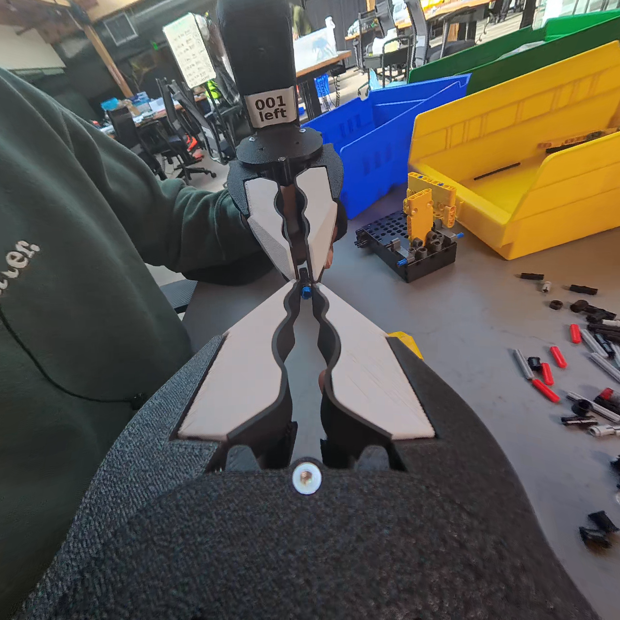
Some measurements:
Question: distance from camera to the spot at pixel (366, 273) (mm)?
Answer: The camera is 308 mm from the spot at pixel (366, 273).

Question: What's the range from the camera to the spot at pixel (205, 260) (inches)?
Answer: 15.2 in.

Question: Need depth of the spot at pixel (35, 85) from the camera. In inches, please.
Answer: Around 182.5 in.

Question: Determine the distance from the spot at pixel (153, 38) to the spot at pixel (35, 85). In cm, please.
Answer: Just about 225.1 cm.

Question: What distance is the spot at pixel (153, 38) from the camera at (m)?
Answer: The spot at pixel (153, 38) sits about 4.947 m away.

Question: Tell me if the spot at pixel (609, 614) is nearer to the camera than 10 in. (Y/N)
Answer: Y.

